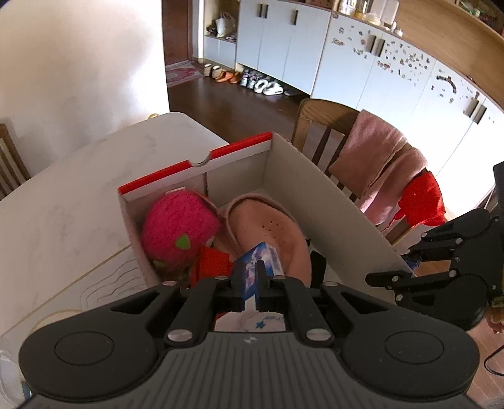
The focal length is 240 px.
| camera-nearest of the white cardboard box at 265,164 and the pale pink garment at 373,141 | The white cardboard box |
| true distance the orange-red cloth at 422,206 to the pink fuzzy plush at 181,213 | 19.7 inches |
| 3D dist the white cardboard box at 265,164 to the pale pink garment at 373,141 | 13.9 inches |
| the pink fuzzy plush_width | 3.4 inches |
